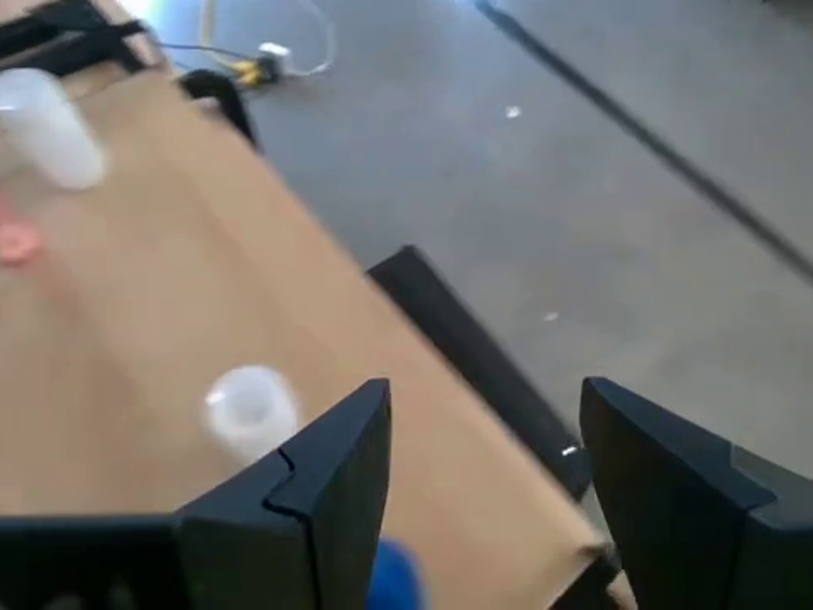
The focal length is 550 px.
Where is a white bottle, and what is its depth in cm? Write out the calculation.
Location: (22, 99)
Edge pixels: (21, 149), (73, 103)
Apparent size = √((73 - 21)² + (149 - 103)²) = 69 px
Actual size ≈ 3.6 cm
Depth = focal length × actual size / apparent size = 550 × 3.6 / 69 = 28.7 cm
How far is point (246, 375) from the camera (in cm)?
21.8
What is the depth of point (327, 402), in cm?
28.1
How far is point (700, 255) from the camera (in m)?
1.587
